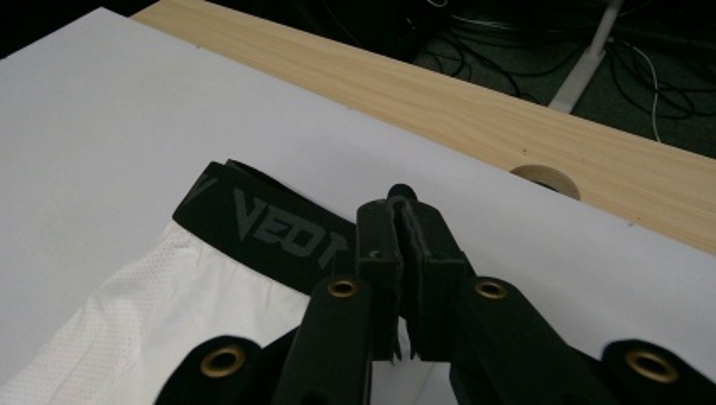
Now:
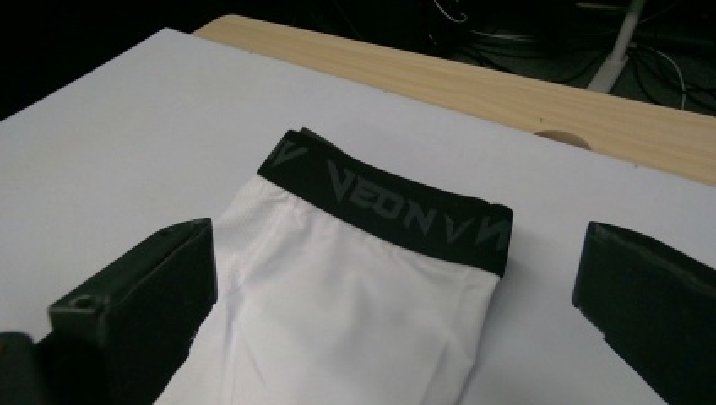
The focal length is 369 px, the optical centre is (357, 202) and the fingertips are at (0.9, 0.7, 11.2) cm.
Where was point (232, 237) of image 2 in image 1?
[131, 294]
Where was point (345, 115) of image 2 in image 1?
[300, 136]
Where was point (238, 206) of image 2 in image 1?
[142, 256]
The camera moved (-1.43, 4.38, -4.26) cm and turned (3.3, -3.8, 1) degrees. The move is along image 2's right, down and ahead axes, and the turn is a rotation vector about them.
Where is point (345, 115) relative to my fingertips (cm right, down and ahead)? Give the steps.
In image 1: (300, 136)
Lens distortion: small
Without the rotation = (300, 136) rotated by (-3.3, 3.8, -1) degrees = (324, 159)
Disparity in y = 159 - 115 = 44 px
Pixels from centre = 159 - 202 = -43 px
Depth = (focal length * move down - pixels from centre * move ahead) / disparity = (369 * 4.38 - (-43) * (-4.26)) / 44 = (1616.22 - 183.18) / 44 = 1433.04 / 44 = 32.6 cm
Right of the camera = (x - centre x) * depth / focal length = (345 - 357) * 32.6 / 369 = -1.1 cm
Down from the camera = (y - centre y) * depth / focal length = (115 - 202) * 32.6 / 369 = -7.7 cm
From the fingertips = (right, down, depth) - fingertips = (-1.1, -7.7, 32.6) - (0.9, 0.7, 11.2) = (-2.0, -8.4, 21.4) cm
Is that point where the fingertips would close? no
